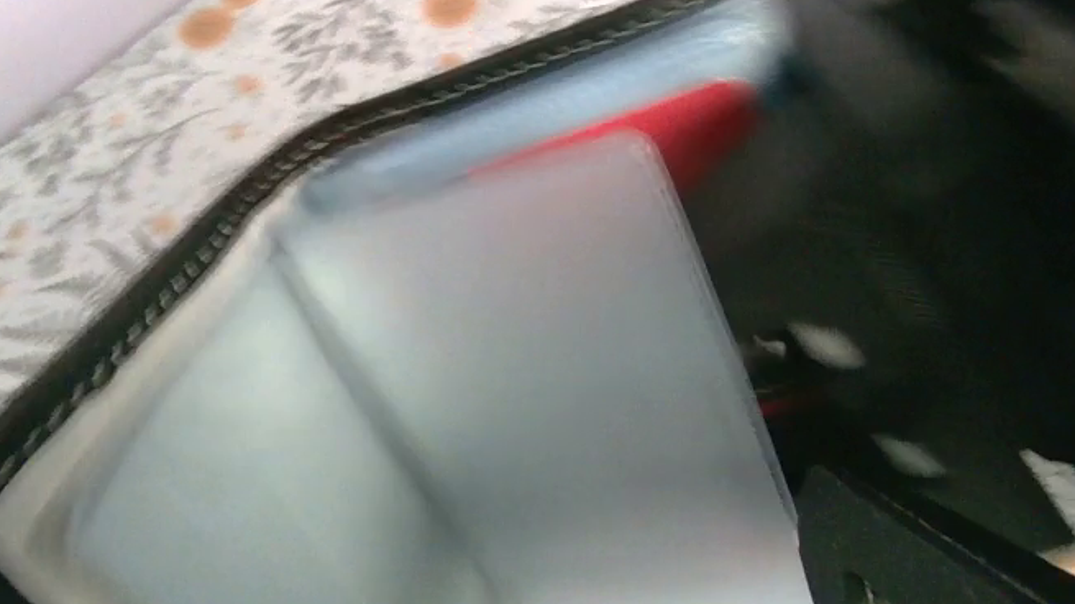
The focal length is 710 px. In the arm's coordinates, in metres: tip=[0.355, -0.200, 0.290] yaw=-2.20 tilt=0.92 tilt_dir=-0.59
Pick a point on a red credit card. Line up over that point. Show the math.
Red credit card: pixel (688, 122)
Spot straight below the gripper: (506, 582)
Gap right in the image ~ 0.029 m
Gap up in the image ~ 0.041 m
Image right, in the arm's axes = (cos(yaw), sin(yaw)) = (cos(-2.20), sin(-2.20)) = (-0.589, -0.808)
Image up, in the arm's axes = (-sin(yaw), cos(yaw)) = (0.808, -0.589)
Move = gap right * image right + gap up * image up = 0.029 * (-0.589, -0.808) + 0.041 * (0.808, -0.589) = (0.016, -0.048) m
New position = tip + move = (0.355, -0.200) + (0.016, -0.048) = (0.371, -0.248) m
Length of the move = sqrt(0.016**2 + (-0.048)**2) = 0.051 m
Lined up before the move (within 0.02 m)? 0.051 >= 0.02, so no
